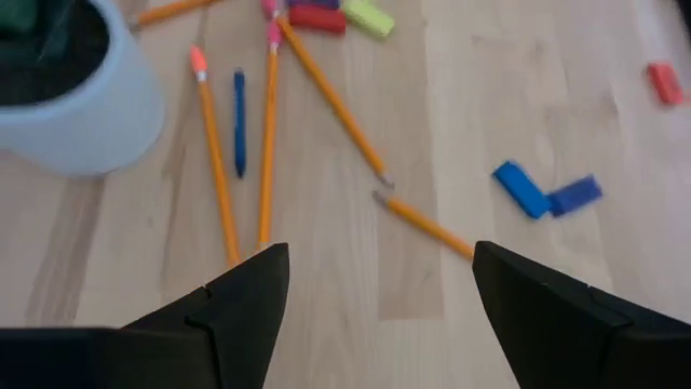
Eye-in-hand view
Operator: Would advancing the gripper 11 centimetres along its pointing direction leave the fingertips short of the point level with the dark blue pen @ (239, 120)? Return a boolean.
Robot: true
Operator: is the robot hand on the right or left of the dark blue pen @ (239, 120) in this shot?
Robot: right
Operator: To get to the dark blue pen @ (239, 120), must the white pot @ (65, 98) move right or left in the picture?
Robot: right
